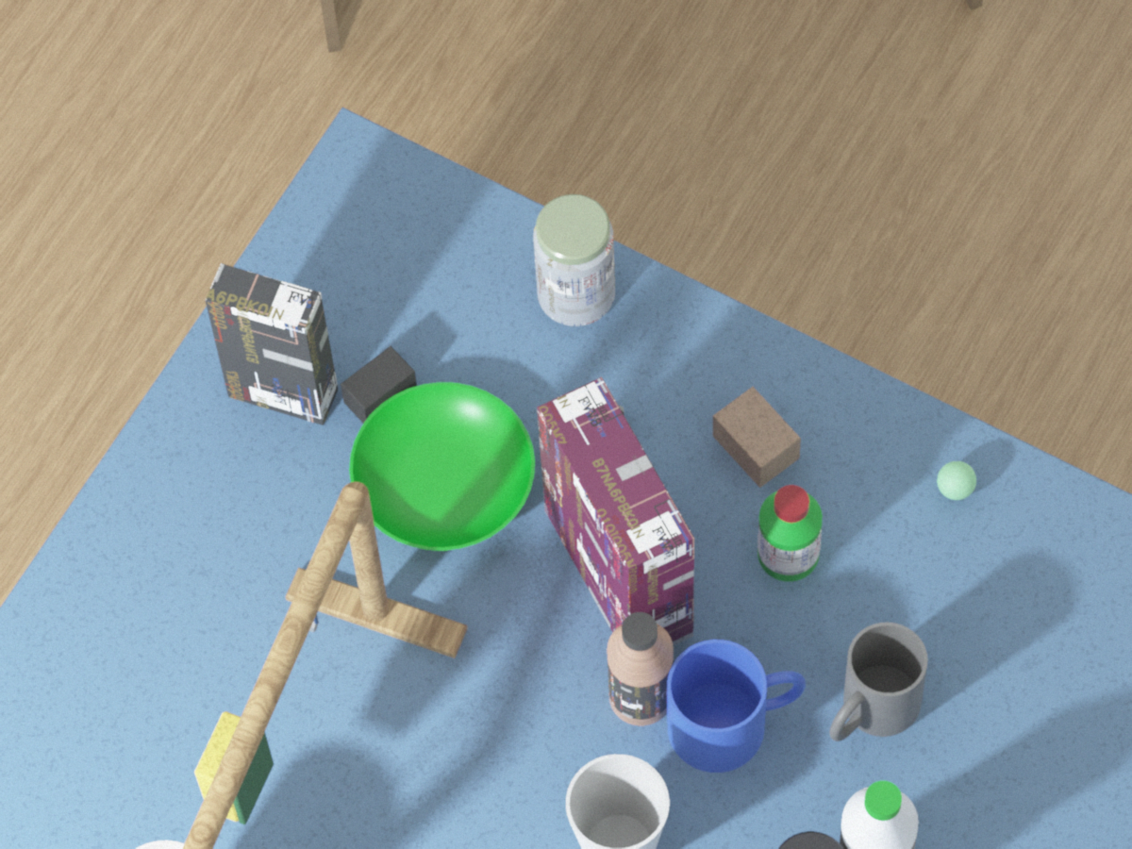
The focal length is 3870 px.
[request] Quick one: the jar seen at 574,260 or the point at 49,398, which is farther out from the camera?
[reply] the point at 49,398
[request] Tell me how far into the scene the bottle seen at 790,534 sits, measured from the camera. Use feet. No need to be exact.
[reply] about 11 feet
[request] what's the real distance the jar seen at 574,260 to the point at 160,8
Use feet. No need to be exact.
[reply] about 4 feet
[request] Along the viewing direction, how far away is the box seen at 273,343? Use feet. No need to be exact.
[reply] about 11 feet
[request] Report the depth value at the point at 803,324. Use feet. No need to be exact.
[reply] about 14 feet
